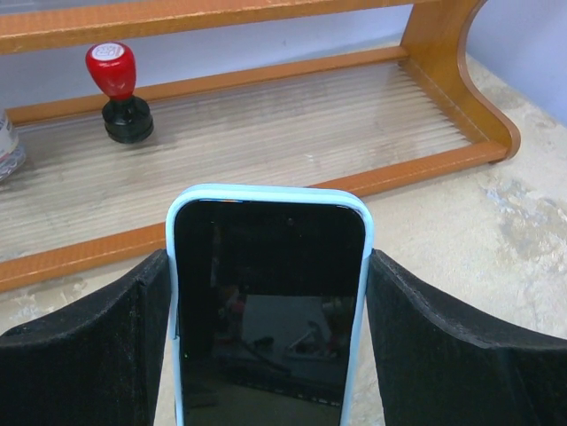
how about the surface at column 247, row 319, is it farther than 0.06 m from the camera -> yes
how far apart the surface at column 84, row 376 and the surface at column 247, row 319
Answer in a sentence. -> The 3D distance between the surface at column 84, row 376 and the surface at column 247, row 319 comes to 0.076 m.
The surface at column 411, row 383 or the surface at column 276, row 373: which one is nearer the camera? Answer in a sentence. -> When the surface at column 411, row 383 and the surface at column 276, row 373 are compared by distance to the camera, the closer is the surface at column 411, row 383.
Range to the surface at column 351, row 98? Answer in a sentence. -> The range from the camera to the surface at column 351, row 98 is 0.420 m.
